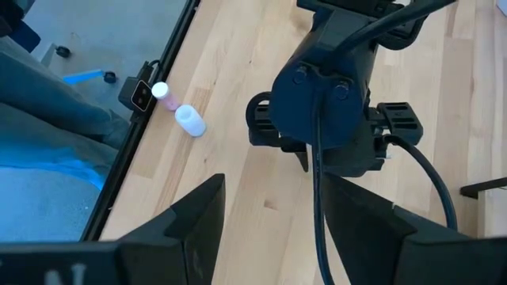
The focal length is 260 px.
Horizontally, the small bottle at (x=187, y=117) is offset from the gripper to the left.
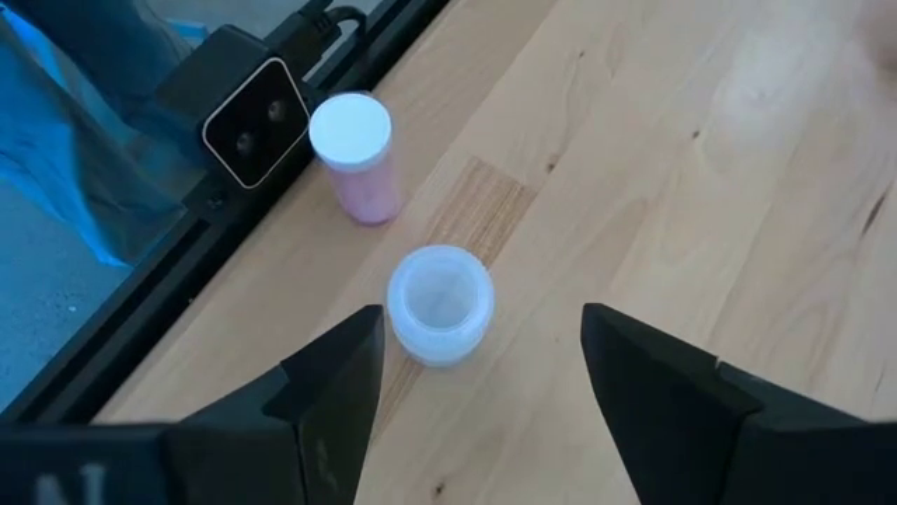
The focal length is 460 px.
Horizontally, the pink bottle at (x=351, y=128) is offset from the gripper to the left.
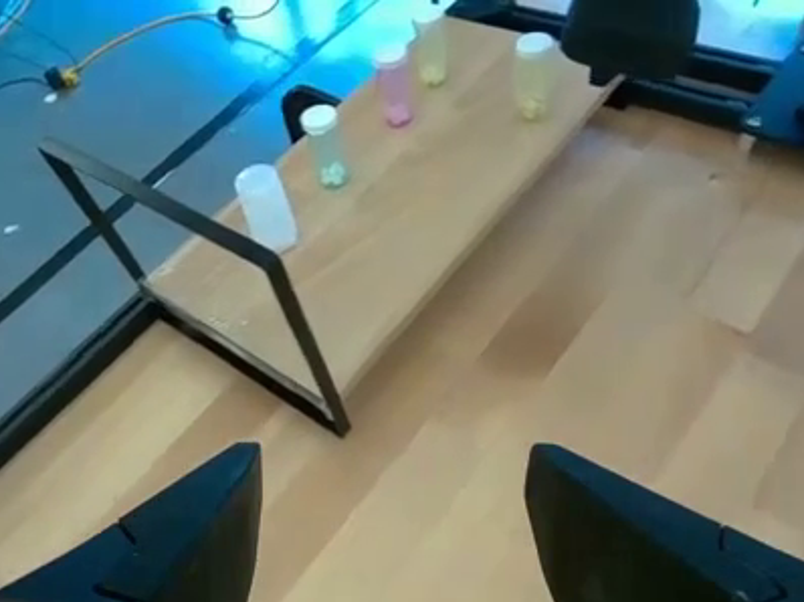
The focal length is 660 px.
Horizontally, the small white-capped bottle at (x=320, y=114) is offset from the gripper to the left.
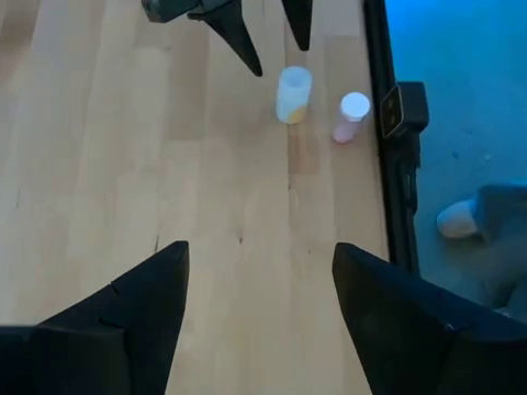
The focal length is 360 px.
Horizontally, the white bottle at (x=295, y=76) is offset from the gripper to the right.
